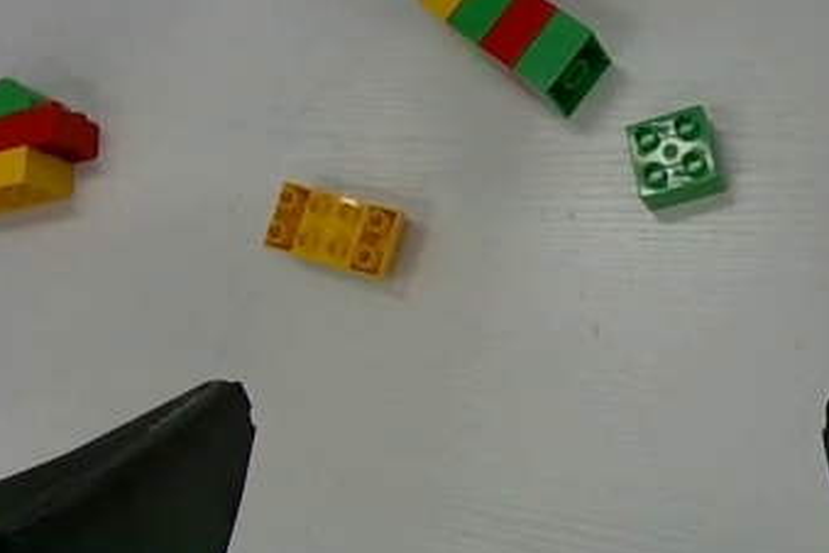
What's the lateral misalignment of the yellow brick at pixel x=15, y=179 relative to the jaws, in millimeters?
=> left by 259 mm
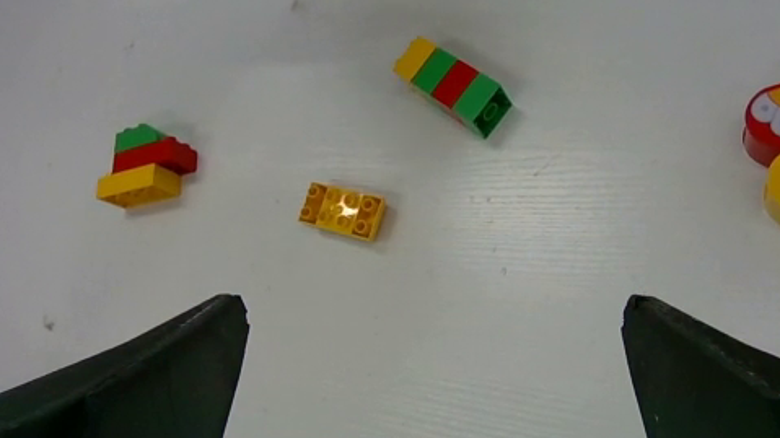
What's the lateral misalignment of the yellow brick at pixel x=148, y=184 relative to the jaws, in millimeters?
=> left by 231 mm
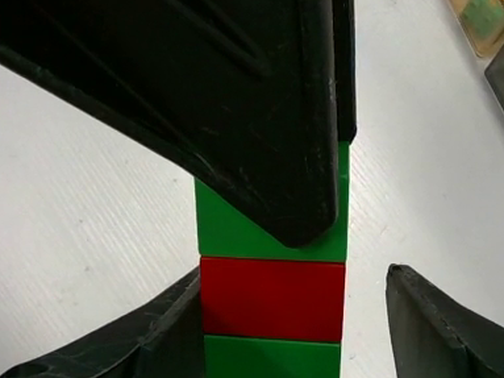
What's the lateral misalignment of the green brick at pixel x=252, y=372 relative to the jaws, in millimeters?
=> left by 12 mm
